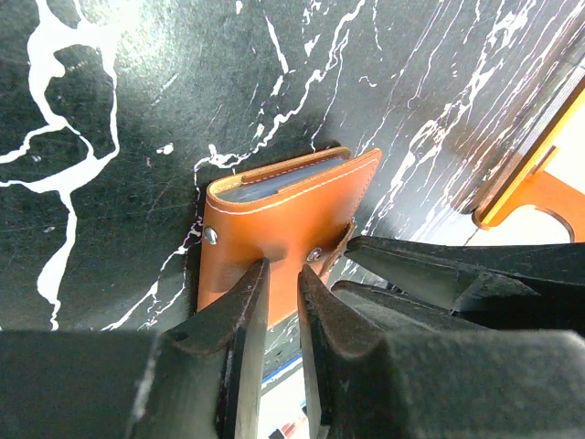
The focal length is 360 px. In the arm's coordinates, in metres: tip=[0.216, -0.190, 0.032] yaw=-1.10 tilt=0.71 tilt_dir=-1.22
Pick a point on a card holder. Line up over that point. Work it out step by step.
Card holder: pixel (293, 221)
Where the gripper would land: (277, 263)
Error right in the picture ≈ 0.008 m
Error up in the picture ≈ 0.024 m
Picture right, in the arm's axes = (cos(yaw), sin(yaw)) = (cos(-1.10), sin(-1.10)) = (0.454, -0.891)
Picture up, in the arm's axes = (-sin(yaw), cos(yaw)) = (0.891, 0.454)
Move = error right × picture right + error up × picture up = 0.008 × (0.454, -0.891) + 0.024 × (0.891, 0.454) = (0.025, 0.004) m
Goal = tip + move = (0.216, -0.190) + (0.025, 0.004) = (0.241, -0.186) m
Length of the move = √(0.025² + 0.004²) = 0.025 m
Already lined up (within 0.02 m)? 0.025 ≥ 0.02, so no
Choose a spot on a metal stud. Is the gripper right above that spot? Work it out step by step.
Metal stud: pixel (210, 233)
Where the gripper would land: (277, 263)
Error right in the picture ≈ -0.020 m
Error up in the picture ≈ 0.033 m
Picture right, in the arm's axes = (cos(yaw), sin(yaw)) = (cos(-1.10), sin(-1.10)) = (0.454, -0.891)
Picture up, in the arm's axes = (-sin(yaw), cos(yaw)) = (0.891, 0.454)
Move = error right × picture right + error up × picture up = -0.020 × (0.454, -0.891) + 0.033 × (0.891, 0.454) = (0.020, 0.033) m
Goal = tip + move = (0.216, -0.190) + (0.020, 0.033) = (0.236, -0.157) m
Length of the move = √(0.020² + 0.033²) = 0.039 m
Lined up (within 0.02 m)? 0.039 ≥ 0.02, so no
